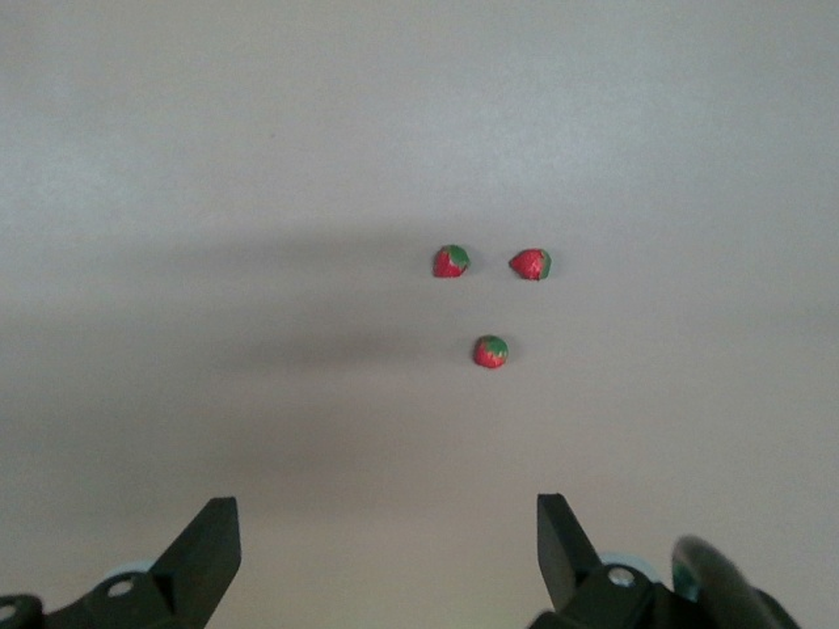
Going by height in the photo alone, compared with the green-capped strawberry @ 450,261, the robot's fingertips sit lower.
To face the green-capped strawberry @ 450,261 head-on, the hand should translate 40 mm right and 74 mm up.
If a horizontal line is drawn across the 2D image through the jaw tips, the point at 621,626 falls below it.
